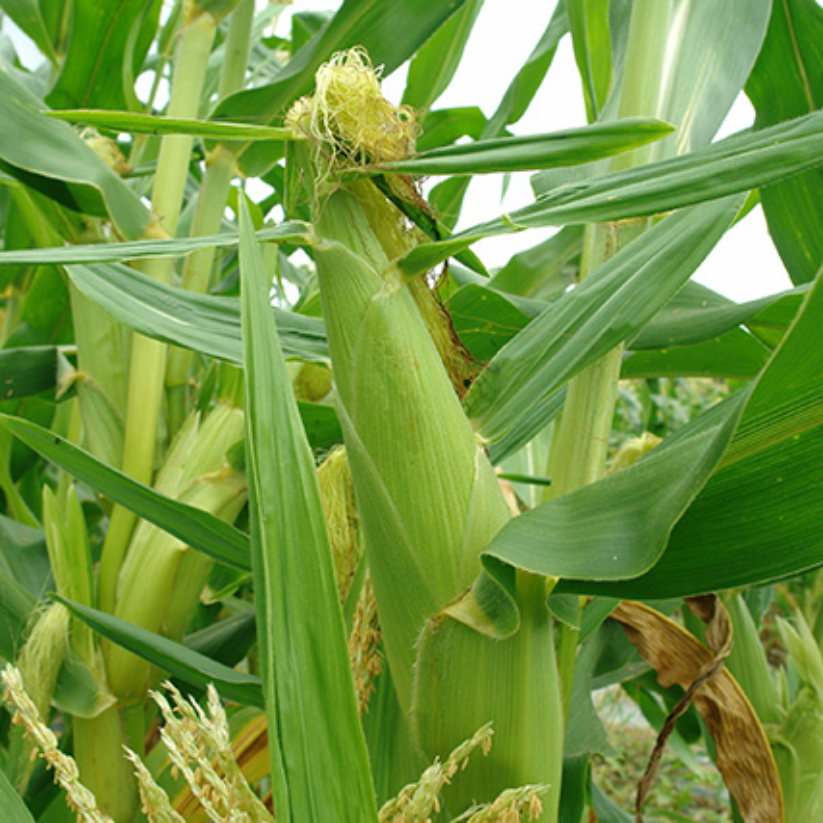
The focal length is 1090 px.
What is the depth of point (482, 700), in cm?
40.6
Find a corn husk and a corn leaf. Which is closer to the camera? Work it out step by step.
Corn husk: pixel (164, 554), depth ≈ 65.4 cm
Corn leaf: pixel (696, 174), depth ≈ 38.2 cm
Compare the depths: 38.2 < 65.4
Closer: corn leaf
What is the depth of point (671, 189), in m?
0.38
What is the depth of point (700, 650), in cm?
54.4
